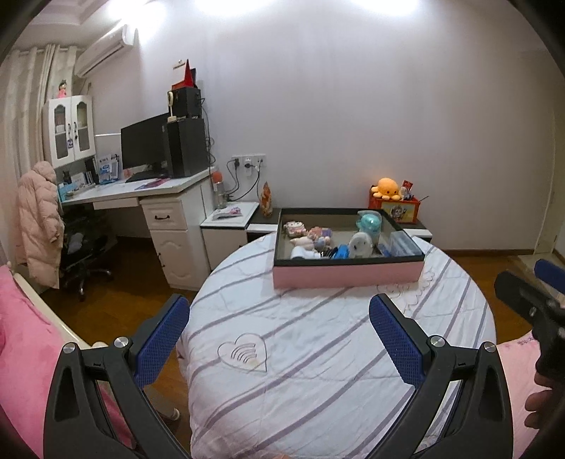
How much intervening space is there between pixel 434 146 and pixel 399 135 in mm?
304

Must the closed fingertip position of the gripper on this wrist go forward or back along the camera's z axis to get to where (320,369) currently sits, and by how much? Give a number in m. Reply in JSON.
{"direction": "forward", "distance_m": 0.093}

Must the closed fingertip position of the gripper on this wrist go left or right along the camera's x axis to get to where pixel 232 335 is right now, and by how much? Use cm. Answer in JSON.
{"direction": "left", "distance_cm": 6.1}

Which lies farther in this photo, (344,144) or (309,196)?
(309,196)

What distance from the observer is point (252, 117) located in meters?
1.31

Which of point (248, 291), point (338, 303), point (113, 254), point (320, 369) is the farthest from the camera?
point (113, 254)

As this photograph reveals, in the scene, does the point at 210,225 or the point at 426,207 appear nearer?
the point at 210,225

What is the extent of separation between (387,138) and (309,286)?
1.34 metres

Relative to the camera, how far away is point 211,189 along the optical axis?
143.3 centimetres

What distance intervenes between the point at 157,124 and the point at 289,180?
104.8 cm

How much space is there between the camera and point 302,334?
0.905ft

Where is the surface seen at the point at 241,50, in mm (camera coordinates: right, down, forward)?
(-245, -1249, 1090)

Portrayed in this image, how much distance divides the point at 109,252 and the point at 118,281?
632 millimetres

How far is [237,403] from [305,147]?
4.670 feet

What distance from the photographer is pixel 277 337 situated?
273 mm

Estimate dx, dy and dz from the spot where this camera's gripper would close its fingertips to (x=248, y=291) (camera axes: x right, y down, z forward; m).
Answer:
(-0.049, 0.066, 0.230)

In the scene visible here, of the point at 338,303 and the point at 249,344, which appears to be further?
the point at 338,303

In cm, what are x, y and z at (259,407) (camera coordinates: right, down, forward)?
(-1.9, 19.1, 18.0)

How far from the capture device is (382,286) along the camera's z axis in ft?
1.16

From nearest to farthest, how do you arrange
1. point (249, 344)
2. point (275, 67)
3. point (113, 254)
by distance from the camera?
point (249, 344) → point (275, 67) → point (113, 254)

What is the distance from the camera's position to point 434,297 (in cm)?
30.1

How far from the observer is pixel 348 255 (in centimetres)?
42.2

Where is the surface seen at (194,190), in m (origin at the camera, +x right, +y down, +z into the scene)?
(-0.491, -0.251, 1.208)

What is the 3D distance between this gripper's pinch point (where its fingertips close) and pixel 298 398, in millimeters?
162

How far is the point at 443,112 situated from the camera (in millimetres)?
1049

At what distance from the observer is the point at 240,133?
137.9 cm

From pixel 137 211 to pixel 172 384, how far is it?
1663 mm
